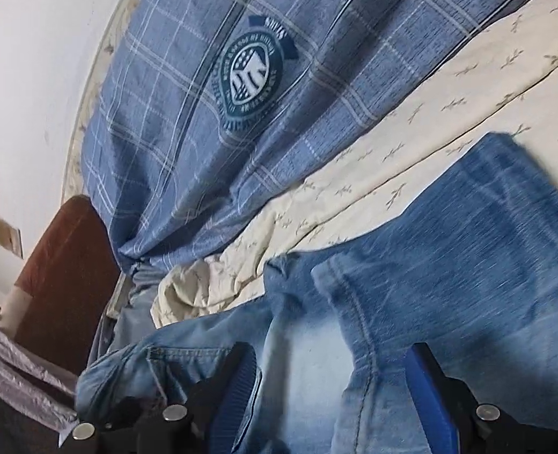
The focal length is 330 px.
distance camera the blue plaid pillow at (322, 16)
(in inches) 12.6 inches
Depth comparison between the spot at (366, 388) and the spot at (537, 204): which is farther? The spot at (366, 388)
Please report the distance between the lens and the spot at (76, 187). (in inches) 42.5 inches
